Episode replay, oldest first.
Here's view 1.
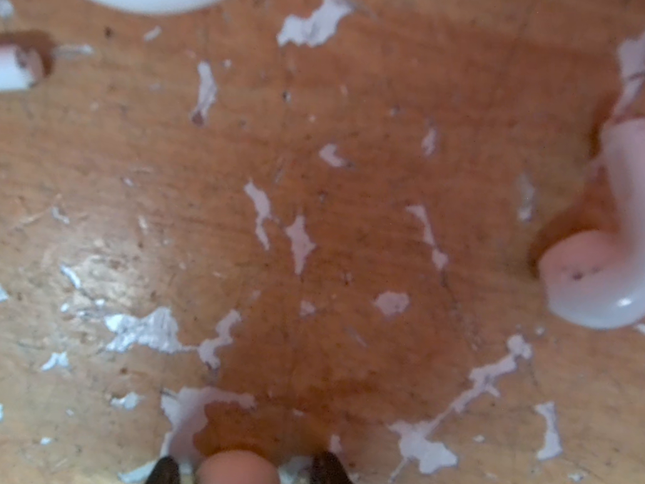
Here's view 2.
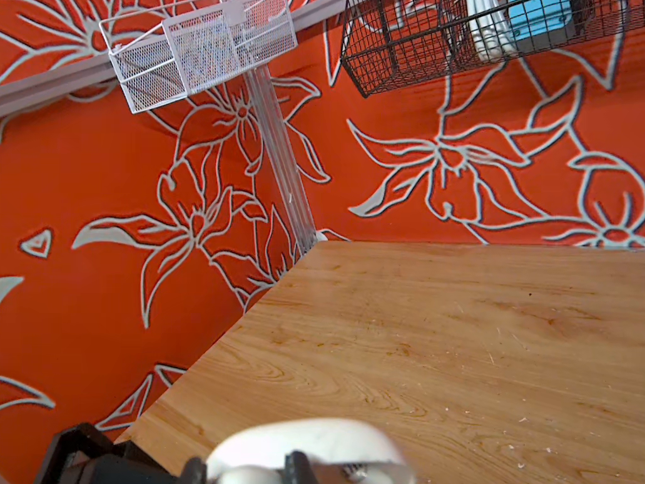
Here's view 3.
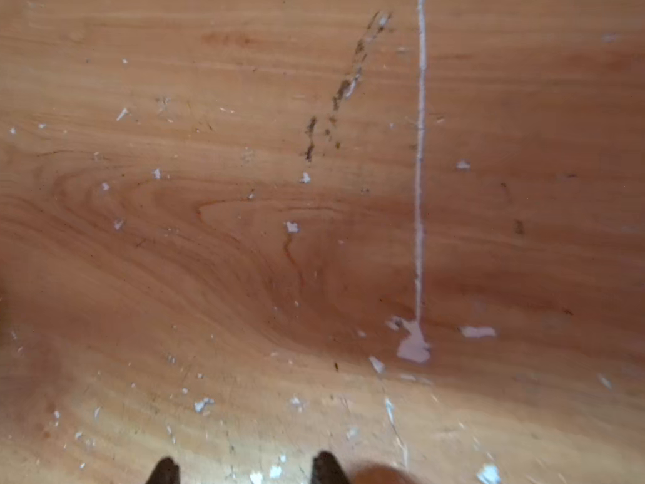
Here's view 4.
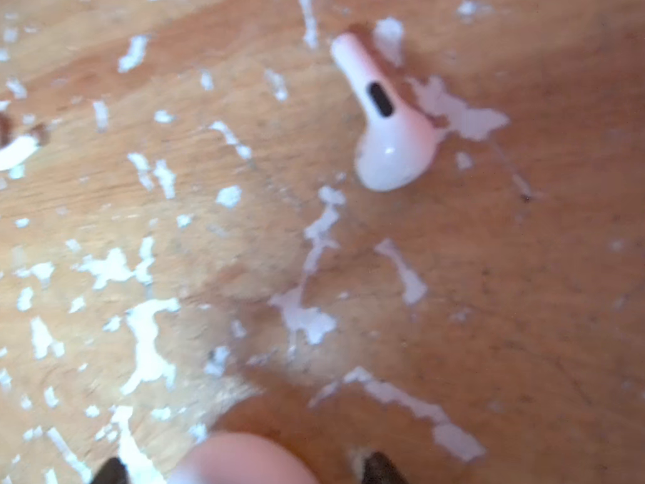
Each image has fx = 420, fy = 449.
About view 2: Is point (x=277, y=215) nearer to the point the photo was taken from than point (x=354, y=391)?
Nope
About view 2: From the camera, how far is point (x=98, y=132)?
22.0 in
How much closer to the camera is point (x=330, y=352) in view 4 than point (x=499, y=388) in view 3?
1.7 in
